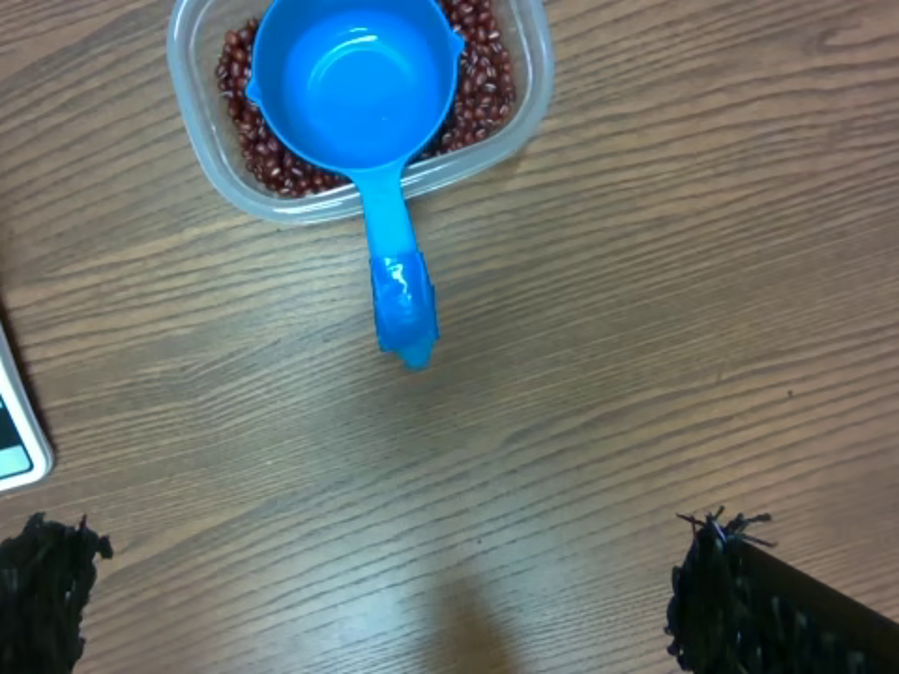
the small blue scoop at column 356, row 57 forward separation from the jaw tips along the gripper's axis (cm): 24.9
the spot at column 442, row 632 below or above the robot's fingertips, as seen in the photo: below
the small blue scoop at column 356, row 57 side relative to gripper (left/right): left
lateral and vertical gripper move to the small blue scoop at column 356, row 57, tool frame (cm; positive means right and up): -1.8, 7.2
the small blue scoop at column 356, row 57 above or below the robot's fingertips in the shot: above
